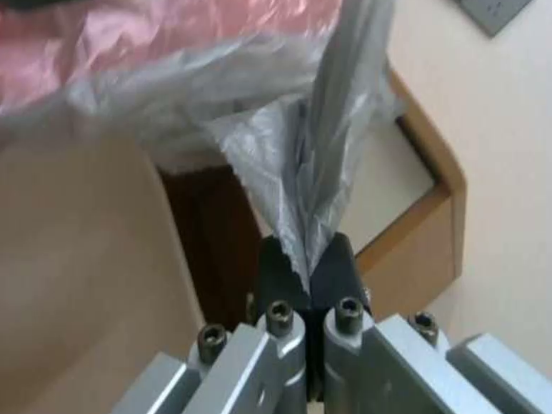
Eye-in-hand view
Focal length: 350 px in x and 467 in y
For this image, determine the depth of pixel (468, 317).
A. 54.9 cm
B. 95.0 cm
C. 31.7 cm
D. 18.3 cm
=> A
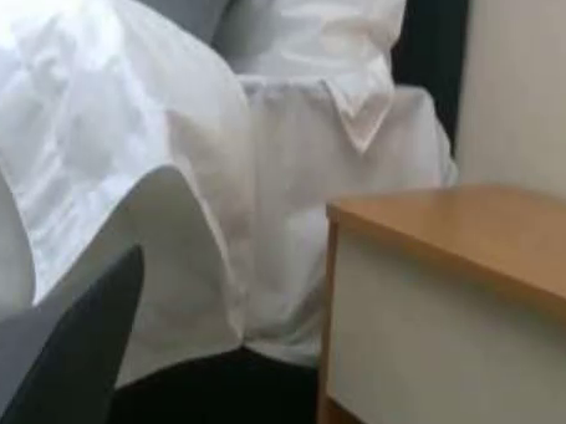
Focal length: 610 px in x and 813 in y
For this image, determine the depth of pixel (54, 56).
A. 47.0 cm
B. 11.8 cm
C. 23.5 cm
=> A
